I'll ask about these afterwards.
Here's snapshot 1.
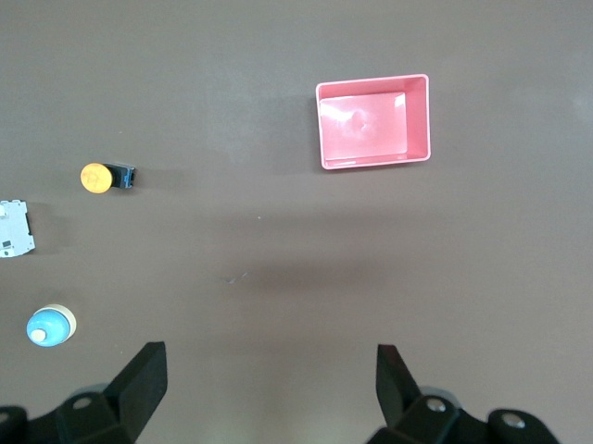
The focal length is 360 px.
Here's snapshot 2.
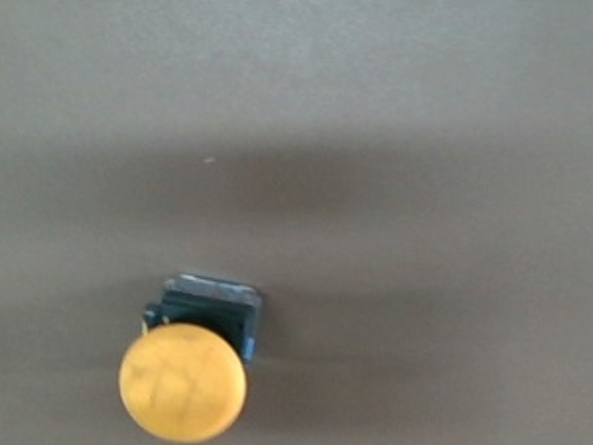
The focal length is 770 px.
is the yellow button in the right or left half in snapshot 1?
left
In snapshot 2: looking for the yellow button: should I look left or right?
left
